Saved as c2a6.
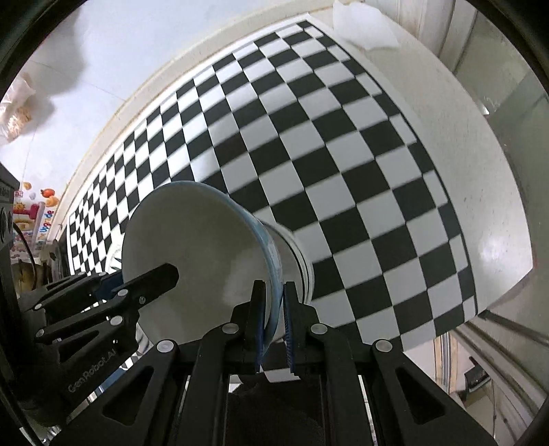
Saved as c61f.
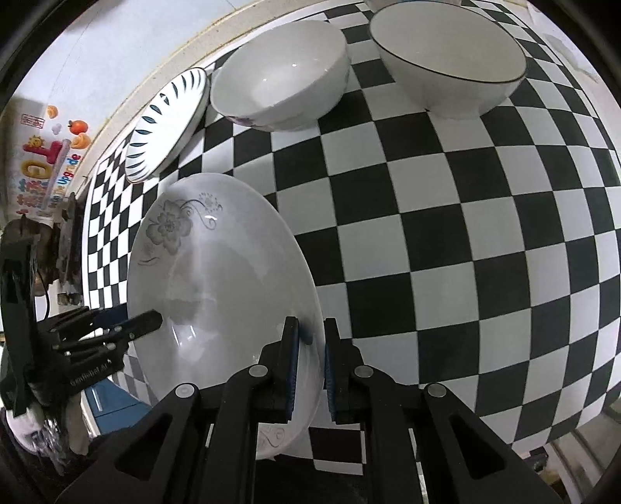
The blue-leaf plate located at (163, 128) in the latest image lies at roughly 26 cm from the camera.
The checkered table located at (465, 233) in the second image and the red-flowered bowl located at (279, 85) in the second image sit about 20 cm from each other.
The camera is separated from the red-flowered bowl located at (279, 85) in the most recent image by 18 cm.
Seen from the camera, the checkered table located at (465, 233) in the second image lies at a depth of 13 cm.
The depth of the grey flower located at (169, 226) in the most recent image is 17 cm.
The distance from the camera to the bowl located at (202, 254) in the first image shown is 15 cm.
